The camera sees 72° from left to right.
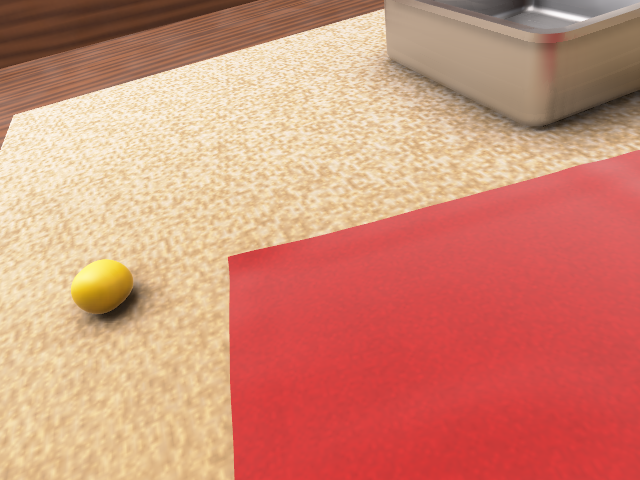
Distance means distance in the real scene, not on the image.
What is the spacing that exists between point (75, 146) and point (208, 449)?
10.30 inches

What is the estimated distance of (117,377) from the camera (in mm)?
153

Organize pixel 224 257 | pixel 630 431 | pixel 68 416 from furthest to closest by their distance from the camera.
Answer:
pixel 224 257
pixel 68 416
pixel 630 431

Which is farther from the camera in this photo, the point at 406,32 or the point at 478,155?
the point at 406,32

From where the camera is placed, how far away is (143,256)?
203 millimetres

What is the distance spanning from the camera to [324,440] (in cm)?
12.4

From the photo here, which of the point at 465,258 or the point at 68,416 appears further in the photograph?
the point at 465,258

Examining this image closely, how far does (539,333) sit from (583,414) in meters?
0.028

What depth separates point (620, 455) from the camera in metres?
0.110

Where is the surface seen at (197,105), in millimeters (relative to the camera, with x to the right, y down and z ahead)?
(-92, -102, 333)

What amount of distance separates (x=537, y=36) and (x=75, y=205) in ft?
0.826

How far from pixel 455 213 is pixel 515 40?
0.325ft

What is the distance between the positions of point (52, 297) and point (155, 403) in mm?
83

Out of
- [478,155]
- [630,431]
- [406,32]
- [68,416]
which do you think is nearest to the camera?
[630,431]

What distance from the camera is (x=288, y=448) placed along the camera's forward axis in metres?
0.124

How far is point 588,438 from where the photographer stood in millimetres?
114

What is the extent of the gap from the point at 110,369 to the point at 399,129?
0.191 metres

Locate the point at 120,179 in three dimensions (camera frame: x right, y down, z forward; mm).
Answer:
(-119, -36, 263)

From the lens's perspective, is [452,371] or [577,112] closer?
[452,371]

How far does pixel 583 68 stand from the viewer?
21.8 cm

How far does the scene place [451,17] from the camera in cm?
24.9

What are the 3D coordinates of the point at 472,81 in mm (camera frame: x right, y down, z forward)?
(89, -93, 259)

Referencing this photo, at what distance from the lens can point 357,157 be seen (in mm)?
240
